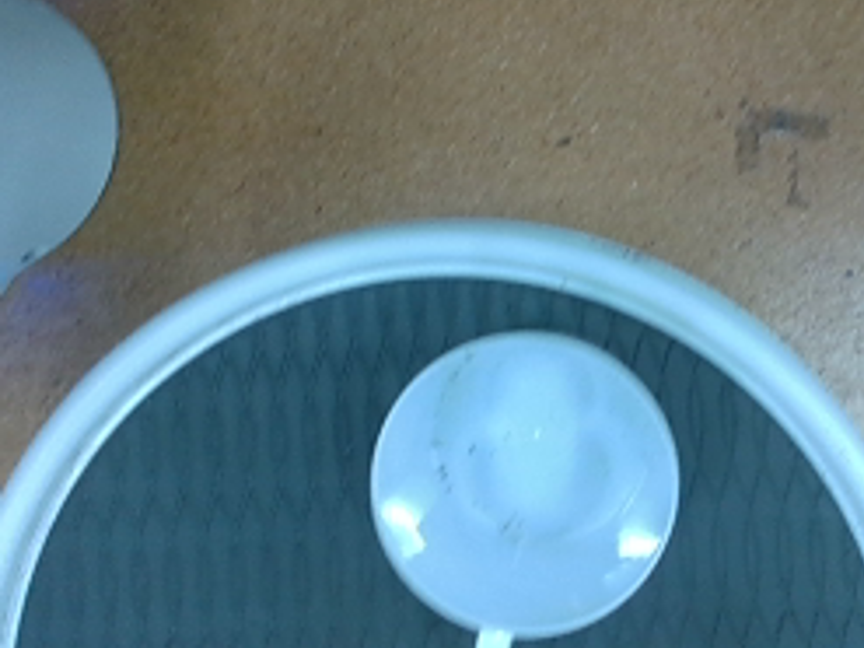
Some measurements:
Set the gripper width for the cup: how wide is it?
7.2 cm.
